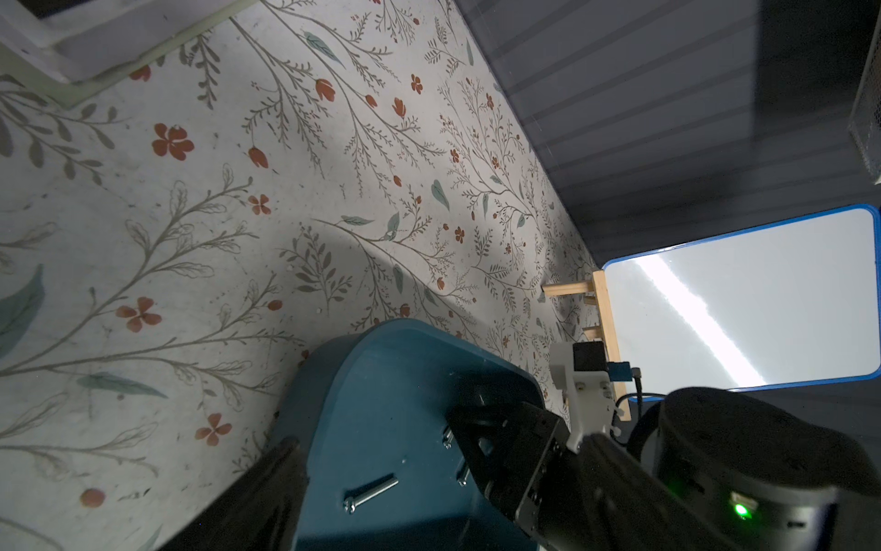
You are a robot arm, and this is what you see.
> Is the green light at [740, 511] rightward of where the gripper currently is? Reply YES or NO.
YES
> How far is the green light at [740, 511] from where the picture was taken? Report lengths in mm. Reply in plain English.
Maybe 115 mm.
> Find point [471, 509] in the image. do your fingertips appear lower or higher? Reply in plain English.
The fingertips are higher in the image.
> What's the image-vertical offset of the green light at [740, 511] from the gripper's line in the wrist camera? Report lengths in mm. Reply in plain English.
Just 38 mm down.
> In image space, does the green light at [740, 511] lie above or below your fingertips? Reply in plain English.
In the camera image, the green light at [740, 511] is below the fingertips.
